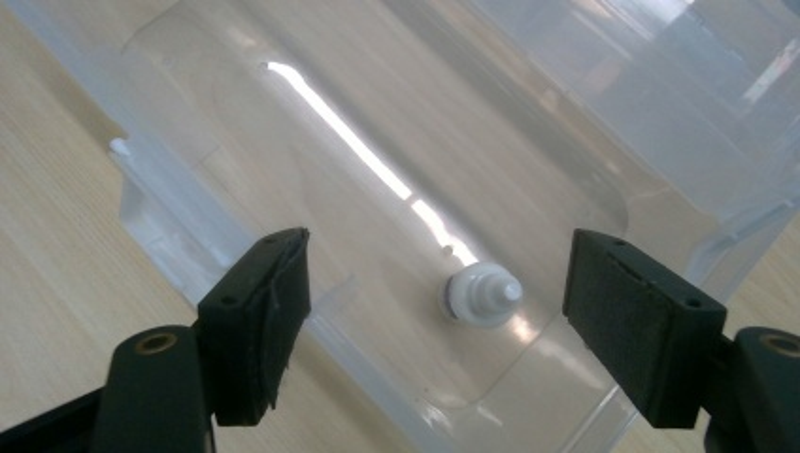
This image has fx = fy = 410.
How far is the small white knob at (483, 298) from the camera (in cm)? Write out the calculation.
Physical size ≈ 2.8 cm
Endpoints: (483, 263), (483, 327)
Apparent size = 327 - 263 = 64 px
Depth = focal length × physical size / apparent size = 410 × 2.8 / 64 = 17.9 cm
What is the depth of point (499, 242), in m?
0.25
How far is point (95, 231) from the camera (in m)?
0.23
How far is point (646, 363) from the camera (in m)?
0.07
